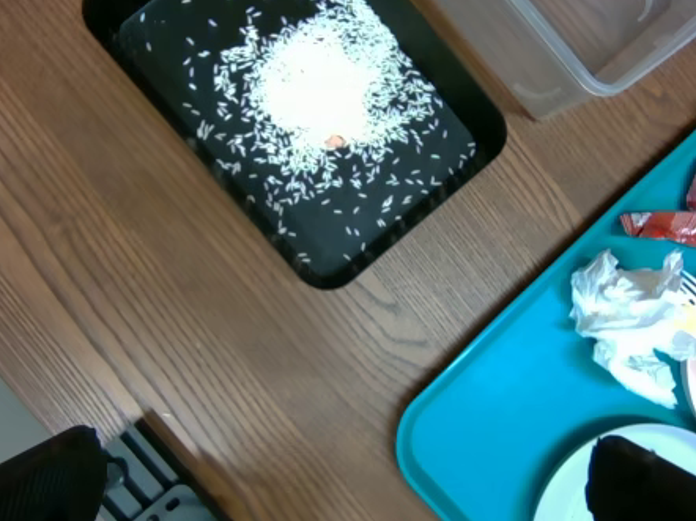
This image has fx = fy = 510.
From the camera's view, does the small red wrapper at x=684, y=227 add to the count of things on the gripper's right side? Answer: yes
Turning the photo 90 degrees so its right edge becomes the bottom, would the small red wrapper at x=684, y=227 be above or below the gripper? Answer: below
